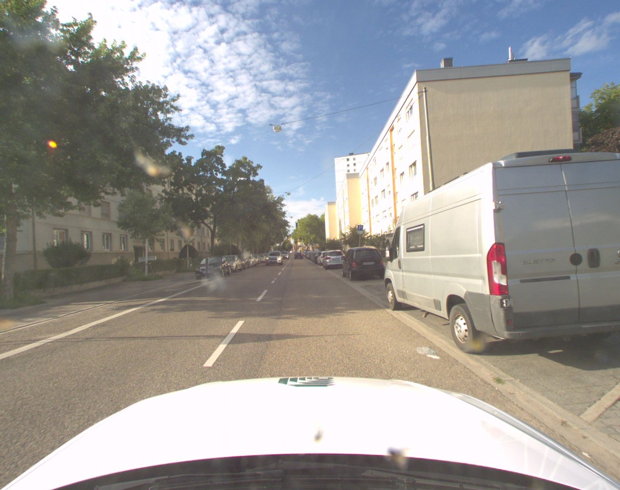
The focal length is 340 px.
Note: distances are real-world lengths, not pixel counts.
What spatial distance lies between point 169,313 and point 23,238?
67.3ft

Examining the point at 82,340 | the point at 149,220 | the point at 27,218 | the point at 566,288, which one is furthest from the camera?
the point at 149,220

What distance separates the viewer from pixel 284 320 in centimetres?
739

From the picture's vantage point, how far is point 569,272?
159 inches

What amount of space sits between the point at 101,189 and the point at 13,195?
281cm

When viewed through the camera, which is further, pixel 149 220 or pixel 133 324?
pixel 149 220

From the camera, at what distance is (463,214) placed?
15.1ft

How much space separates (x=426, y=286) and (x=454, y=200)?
173 centimetres

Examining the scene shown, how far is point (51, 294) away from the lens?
14.4 m

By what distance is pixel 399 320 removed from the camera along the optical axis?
22.8 feet

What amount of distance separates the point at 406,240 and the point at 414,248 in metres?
0.50

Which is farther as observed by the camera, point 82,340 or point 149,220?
point 149,220

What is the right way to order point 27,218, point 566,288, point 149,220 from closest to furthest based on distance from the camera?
point 566,288 → point 27,218 → point 149,220

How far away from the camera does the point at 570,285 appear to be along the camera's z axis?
4003 millimetres

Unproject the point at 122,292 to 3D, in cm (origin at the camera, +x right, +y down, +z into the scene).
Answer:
(-872, 218, 1536)

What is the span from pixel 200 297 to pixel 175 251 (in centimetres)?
4178

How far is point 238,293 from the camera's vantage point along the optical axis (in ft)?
40.8

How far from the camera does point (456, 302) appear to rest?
478 cm

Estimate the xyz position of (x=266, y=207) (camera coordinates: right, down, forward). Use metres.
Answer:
(-4.76, -4.05, 36.46)

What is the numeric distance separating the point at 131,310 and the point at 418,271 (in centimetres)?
760

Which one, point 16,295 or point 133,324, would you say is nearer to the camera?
point 133,324

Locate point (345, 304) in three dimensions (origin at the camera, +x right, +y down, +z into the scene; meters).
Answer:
(0.98, 1.63, 9.33)

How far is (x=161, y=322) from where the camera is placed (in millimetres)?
7290
